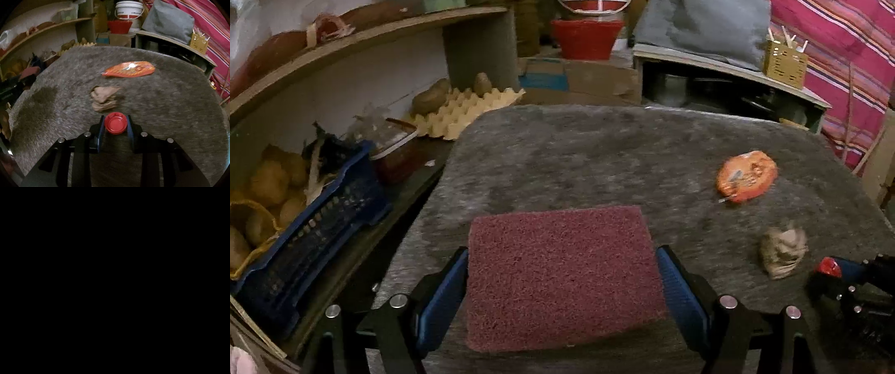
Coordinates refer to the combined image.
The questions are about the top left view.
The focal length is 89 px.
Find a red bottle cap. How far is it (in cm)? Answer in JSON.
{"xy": [115, 125], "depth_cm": 10.8}
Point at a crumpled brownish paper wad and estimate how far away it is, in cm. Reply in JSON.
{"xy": [104, 98], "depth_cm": 13.8}
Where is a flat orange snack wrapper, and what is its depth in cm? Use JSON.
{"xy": [129, 69], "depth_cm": 23.7}
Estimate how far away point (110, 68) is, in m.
0.238
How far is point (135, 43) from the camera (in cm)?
69.1
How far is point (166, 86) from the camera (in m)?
0.199
